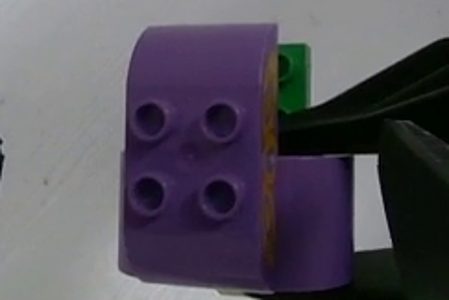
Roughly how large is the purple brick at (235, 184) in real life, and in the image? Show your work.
Physical size: about 5.6 cm
Opposite edges: (235, 25), (235, 287)
Size in the image = 287 - 25 = 262 px
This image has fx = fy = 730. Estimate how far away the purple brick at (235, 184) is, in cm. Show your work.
Depth = focal length * physical size / size in the image = 730 * 5.6 / 262 = 15.6 cm
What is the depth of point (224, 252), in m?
0.15
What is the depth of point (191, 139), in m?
0.15
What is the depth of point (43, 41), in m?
0.41
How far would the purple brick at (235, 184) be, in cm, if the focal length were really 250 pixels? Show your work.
Depth = focal length * physical size / size in the image = 250 * 5.6 / 262 = 5.3 cm
